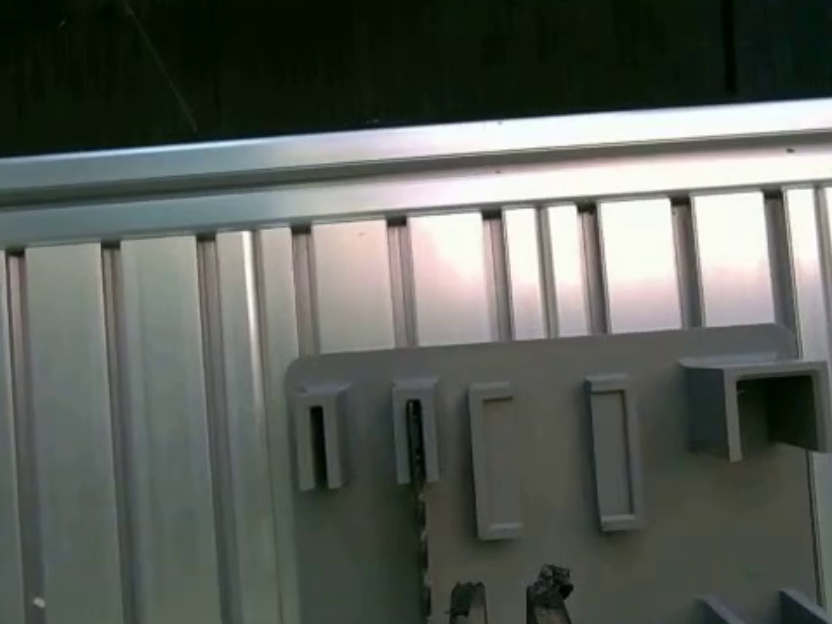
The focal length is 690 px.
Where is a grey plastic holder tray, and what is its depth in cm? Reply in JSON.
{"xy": [638, 461], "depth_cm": 26.5}
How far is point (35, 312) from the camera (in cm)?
28.1
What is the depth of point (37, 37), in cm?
110.8
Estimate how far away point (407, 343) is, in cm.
28.5
